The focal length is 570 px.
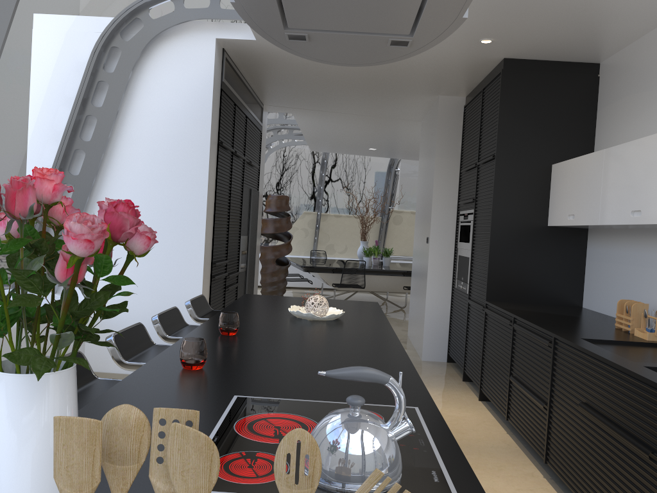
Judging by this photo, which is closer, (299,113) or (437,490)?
(437,490)

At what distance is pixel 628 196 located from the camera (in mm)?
3483

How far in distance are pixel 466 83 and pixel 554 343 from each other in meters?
3.17

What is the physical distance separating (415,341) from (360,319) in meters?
3.68

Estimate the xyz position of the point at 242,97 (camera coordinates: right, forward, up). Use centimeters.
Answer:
(-103, 684, 179)

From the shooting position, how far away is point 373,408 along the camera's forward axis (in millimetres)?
1695

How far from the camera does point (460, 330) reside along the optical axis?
18.7 feet

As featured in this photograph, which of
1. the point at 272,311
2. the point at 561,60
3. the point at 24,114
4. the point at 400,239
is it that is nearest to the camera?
the point at 272,311

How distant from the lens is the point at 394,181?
12.8 meters

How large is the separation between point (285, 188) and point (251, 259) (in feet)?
19.2

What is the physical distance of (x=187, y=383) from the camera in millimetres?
1845

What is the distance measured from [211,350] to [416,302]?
194 inches

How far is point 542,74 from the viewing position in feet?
15.6

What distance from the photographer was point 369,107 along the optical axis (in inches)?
275

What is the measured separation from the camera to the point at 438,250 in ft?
20.4

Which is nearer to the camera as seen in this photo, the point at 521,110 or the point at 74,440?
the point at 74,440

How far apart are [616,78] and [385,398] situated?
381 centimetres

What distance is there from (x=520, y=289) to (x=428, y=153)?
2.50 m

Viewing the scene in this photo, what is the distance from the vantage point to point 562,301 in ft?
15.8

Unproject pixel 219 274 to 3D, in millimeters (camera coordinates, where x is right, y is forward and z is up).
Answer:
(-1029, 5353, -263)

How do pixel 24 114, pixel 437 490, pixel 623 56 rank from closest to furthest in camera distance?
pixel 437 490
pixel 24 114
pixel 623 56

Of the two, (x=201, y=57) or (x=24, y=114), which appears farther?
(x=201, y=57)

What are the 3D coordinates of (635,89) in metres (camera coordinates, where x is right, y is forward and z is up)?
(2.24, 4.15, 1.14)
